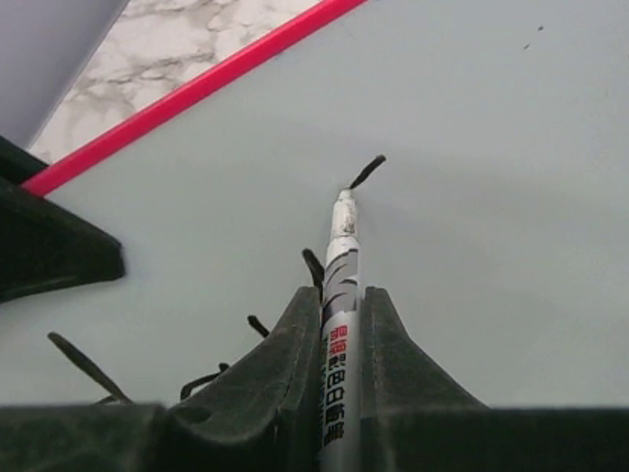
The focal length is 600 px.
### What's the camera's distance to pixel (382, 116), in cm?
18.1 cm

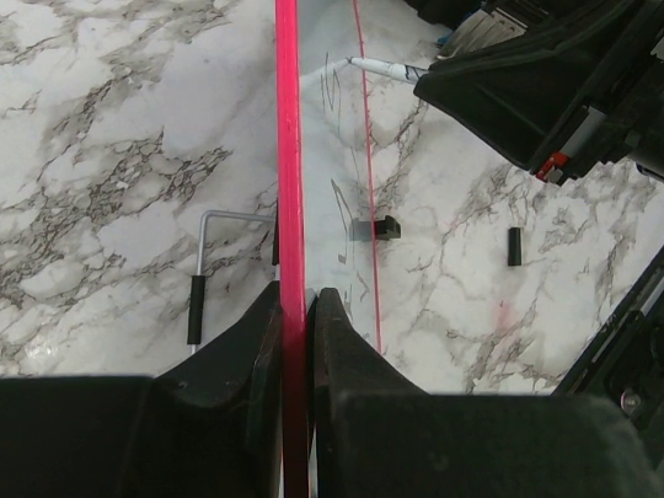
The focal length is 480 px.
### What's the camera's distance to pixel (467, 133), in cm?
50.8 cm

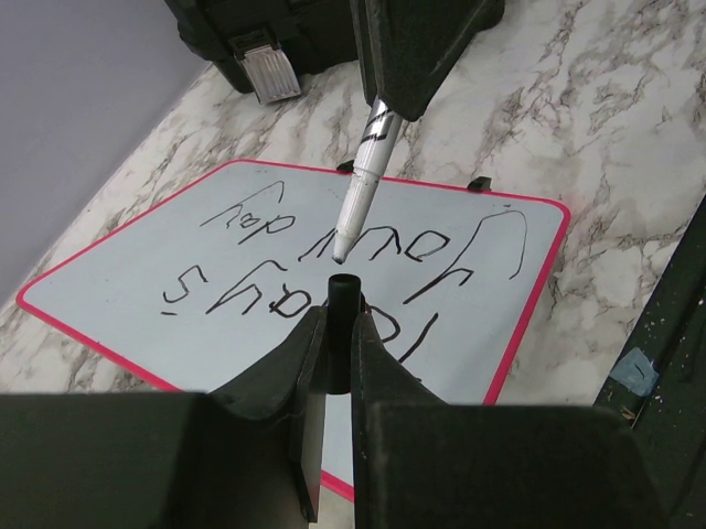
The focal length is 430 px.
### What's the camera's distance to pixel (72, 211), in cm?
66.0 cm

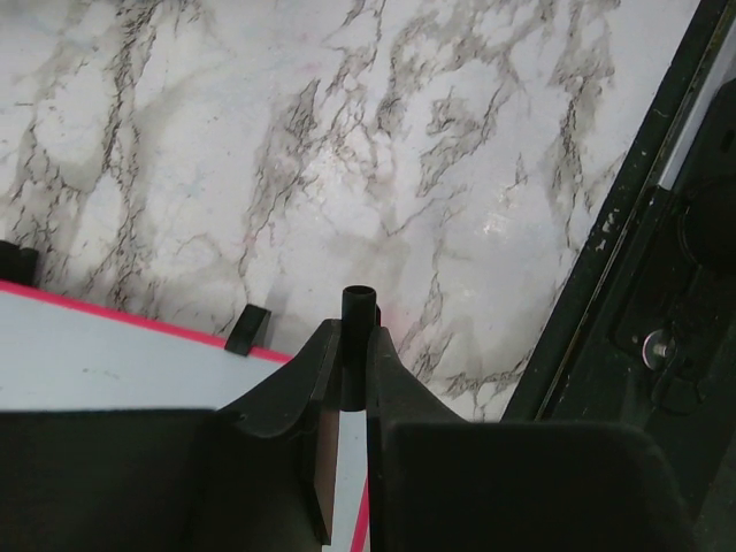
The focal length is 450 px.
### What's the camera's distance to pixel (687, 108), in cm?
30.5 cm

